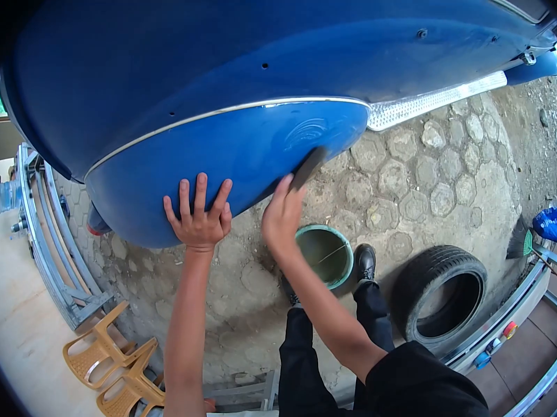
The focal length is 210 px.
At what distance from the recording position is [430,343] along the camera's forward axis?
797mm

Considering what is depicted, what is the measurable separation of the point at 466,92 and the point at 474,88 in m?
0.09

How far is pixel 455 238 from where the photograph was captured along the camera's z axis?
0.94 m

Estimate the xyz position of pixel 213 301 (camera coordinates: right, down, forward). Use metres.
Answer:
(-0.411, 0.566, 1.193)

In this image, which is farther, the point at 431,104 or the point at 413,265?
the point at 413,265

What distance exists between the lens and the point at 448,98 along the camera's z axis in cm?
65.9

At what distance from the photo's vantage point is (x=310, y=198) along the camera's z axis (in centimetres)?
102.4

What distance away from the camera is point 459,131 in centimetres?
84.0

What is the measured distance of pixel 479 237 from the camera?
91.3cm

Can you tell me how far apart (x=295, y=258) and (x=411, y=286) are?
2.919 ft

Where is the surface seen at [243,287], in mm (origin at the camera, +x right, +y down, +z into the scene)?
(-205, 449, 1159)

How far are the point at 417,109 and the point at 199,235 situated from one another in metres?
0.92

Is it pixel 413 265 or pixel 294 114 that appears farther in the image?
pixel 413 265

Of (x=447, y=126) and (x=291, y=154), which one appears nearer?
(x=291, y=154)

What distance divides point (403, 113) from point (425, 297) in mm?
846

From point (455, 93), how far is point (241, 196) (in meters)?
1.09

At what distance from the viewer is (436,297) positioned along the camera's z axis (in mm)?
1044

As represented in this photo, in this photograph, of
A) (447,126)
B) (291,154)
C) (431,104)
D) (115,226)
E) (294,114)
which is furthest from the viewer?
(447,126)

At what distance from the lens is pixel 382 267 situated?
1.04m

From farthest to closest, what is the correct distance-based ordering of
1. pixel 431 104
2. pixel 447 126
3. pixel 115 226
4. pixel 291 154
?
pixel 447 126
pixel 431 104
pixel 115 226
pixel 291 154

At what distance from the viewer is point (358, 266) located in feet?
3.33

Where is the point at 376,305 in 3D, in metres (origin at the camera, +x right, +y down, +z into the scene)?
(0.419, 0.422, 0.790)

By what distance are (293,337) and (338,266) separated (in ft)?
1.37
